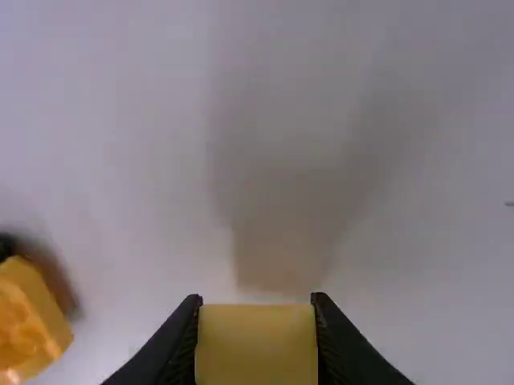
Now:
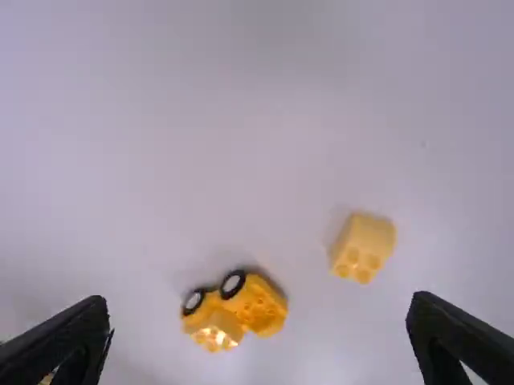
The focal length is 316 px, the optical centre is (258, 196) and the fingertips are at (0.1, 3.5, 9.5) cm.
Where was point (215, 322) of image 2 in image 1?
out of view
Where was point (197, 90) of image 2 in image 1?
out of view
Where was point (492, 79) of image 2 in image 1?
out of view
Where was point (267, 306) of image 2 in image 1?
[26, 334]
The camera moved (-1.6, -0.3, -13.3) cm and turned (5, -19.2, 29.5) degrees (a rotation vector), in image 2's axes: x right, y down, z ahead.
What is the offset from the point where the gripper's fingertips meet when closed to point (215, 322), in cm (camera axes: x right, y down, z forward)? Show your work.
In image 1: out of view, so can't triangulate
Depth by eye ≈ 26.9 cm
Right of the camera = (x - centre x) × depth / focal length = (215 - 258) × 26.9 / 316 = -3.7 cm
Down from the camera = (y - centre y) × depth / focal length = (322 - 196) × 26.9 / 316 = 10.7 cm
From the fingertips = (right, down, depth) - fingertips = (-3.7, 10.7, 26.9) - (0.1, 3.5, 9.5) = (-3.8, 7.2, 17.4) cm
Would closing now pinch that exact spot? no
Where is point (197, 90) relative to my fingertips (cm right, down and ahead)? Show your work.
In image 1: out of view, so can't triangulate
Depth by eye ≈ 19.4 cm
Right of the camera = (x - centre x) × depth / focal length = (197 - 258) × 19.4 / 316 = -3.7 cm
Down from the camera = (y - centre y) × depth / focal length = (90 - 196) × 19.4 / 316 = -6.5 cm
From the fingertips = (right, down, depth) - fingertips = (-3.7, -6.5, 19.4) - (0.1, 3.5, 9.5) = (-3.8, -10.0, 9.9) cm
Would closing now pinch that exact spot? no
